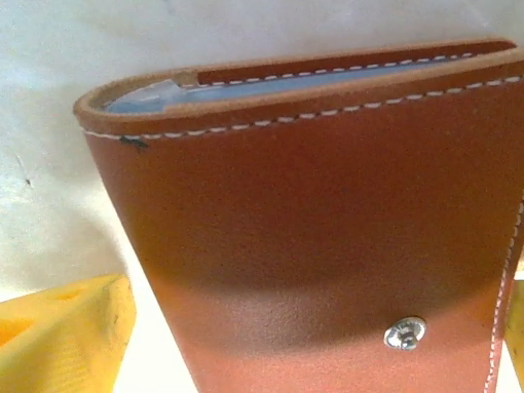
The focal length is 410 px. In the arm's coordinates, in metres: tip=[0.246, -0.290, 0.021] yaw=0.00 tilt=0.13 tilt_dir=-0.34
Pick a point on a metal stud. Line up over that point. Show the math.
Metal stud: pixel (404, 335)
Spot straight below the gripper: (318, 297)
Offset right in the image ≈ 0.015 m
Offset up in the image ≈ 0.005 m (measured in the arm's xy plane; from this camera angle, the point appears below the landing spot)
Image right, in the arm's axes = (cos(yaw), sin(yaw)) = (cos(0.00), sin(0.00)) = (1.000, 0.000)
Image up, in the arm's axes = (-sin(yaw), cos(yaw)) = (0.000, 1.000)
Move = offset right * image right + offset up * image up = 0.015 * (1.000, 0.000) + 0.005 * (0.000, 1.000) = (0.015, 0.005) m
Goal = tip + move = (0.246, -0.290) + (0.015, 0.005) = (0.261, -0.285) m
Length of the move = sqrt(0.015^2 + 0.005^2) = 0.016 m
Lined up before the move (within 0.02 m)? 0.016 < 0.02, so yes
